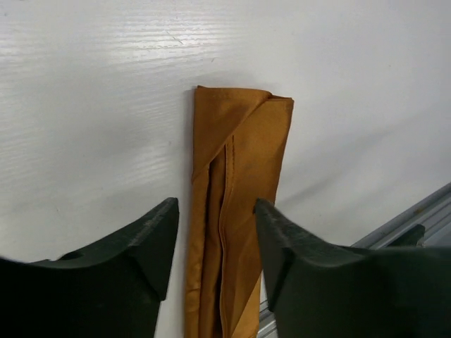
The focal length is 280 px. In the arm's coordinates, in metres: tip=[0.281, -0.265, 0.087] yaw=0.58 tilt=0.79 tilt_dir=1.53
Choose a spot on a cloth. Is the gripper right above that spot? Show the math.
Cloth: at (242, 124)
Spot straight below the gripper: (166, 169)
Offset right in the image ≈ 0.051 m
Offset up in the image ≈ 0.035 m
Image right, in the arm's axes = (cos(yaw), sin(yaw)) = (cos(0.58), sin(0.58)) = (0.836, 0.548)
Image up, in the arm's axes = (-sin(yaw), cos(yaw)) = (-0.548, 0.836)
Move = offset right × image right + offset up × image up = 0.051 × (0.836, 0.548) + 0.035 × (-0.548, 0.836) = (0.023, 0.057) m
New position = tip + move = (0.281, -0.265) + (0.023, 0.057) = (0.304, -0.208) m
Distance to move = √(0.023² + 0.057²) = 0.061 m
Lined up (within 0.02 m)? 0.061 ≥ 0.02, so no
